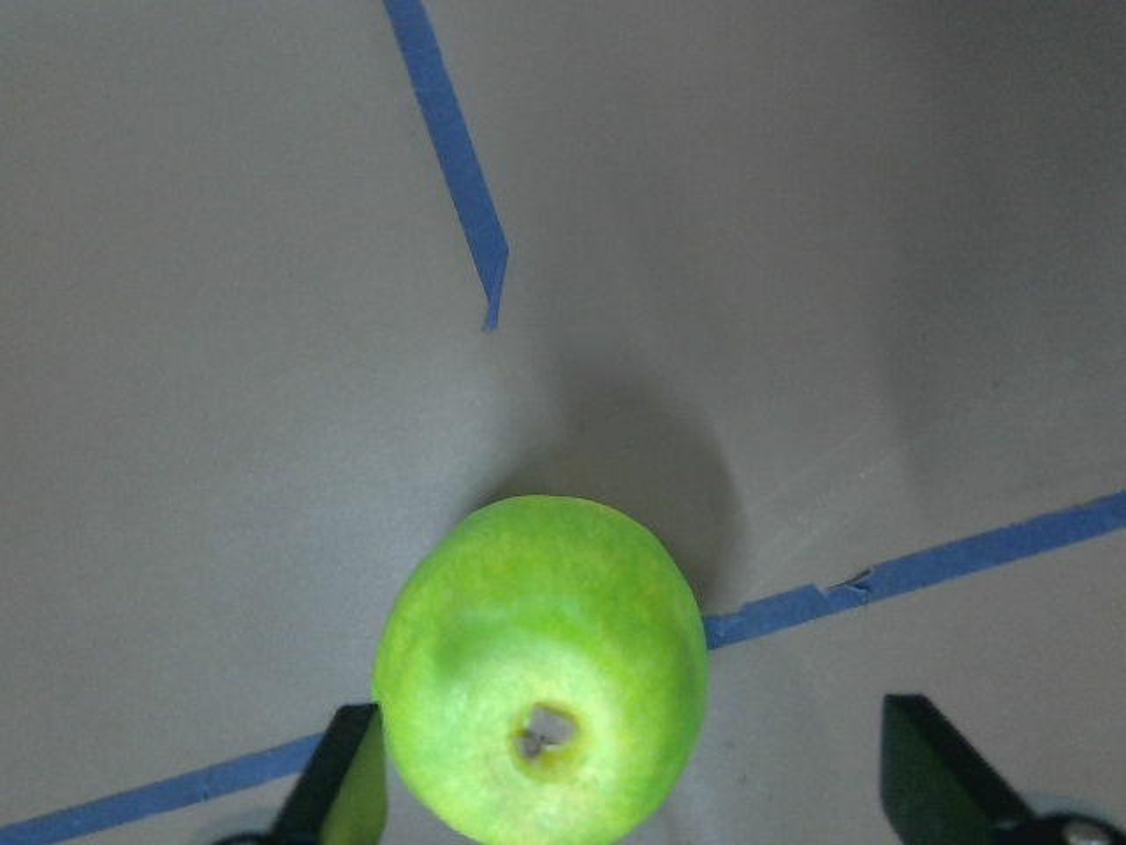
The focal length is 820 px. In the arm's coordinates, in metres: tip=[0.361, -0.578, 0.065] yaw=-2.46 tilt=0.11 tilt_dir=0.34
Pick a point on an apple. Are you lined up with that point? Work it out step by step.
Apple: at (542, 669)
Spot straight below the gripper: (627, 707)
Offset right in the image ≈ -0.017 m
Offset up in the image ≈ 0.009 m
Image right, in the arm's axes = (cos(yaw), sin(yaw)) = (cos(-2.46), sin(-2.46)) = (-0.777, -0.630)
Image up, in the arm's axes = (-sin(yaw), cos(yaw)) = (0.630, -0.777)
Move = offset right × image right + offset up × image up = -0.017 × (-0.777, -0.630) + 0.009 × (0.630, -0.777) = (0.019, 0.004) m
Target = tip + move = (0.361, -0.578) + (0.019, 0.004) = (0.380, -0.574) m
Length of the move = √(0.019² + 0.004²) = 0.019 m
Lined up (within 0.02 m)? 0.019 < 0.02, so yes
